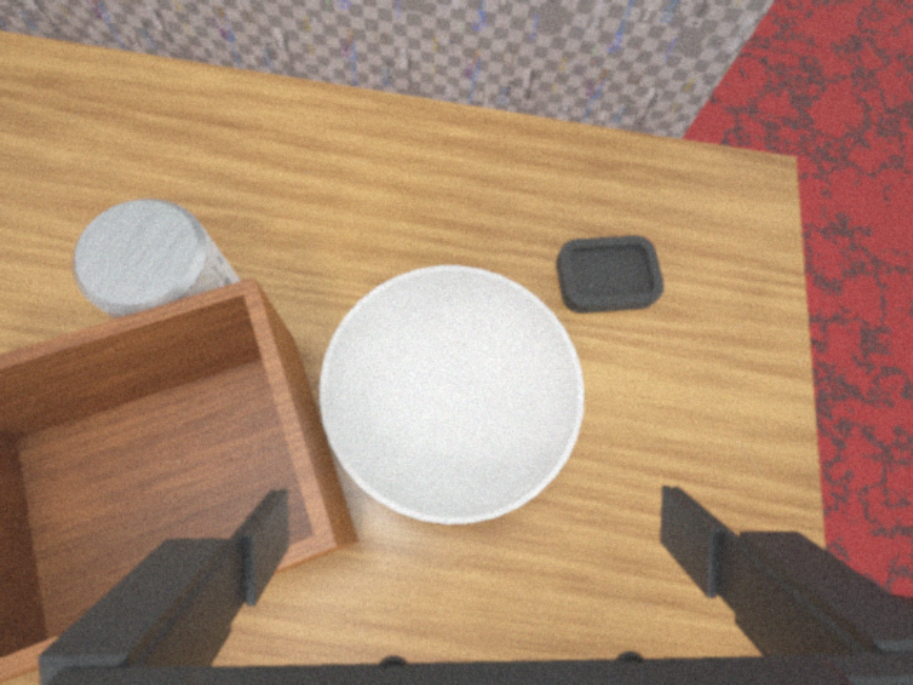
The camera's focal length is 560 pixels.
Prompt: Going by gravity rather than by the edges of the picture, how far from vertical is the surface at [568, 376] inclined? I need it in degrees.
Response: 11 degrees.

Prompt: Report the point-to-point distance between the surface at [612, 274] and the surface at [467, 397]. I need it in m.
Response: 0.155 m.

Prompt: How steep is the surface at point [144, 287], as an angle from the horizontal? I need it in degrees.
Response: 0 degrees.

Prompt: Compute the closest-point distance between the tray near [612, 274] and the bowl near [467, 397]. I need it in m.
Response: 0.056 m.

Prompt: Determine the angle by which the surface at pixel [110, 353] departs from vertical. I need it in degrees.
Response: 0 degrees.

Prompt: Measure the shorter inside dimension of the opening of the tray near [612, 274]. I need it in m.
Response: 0.043 m.

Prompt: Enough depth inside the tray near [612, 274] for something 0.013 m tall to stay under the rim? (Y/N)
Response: N.

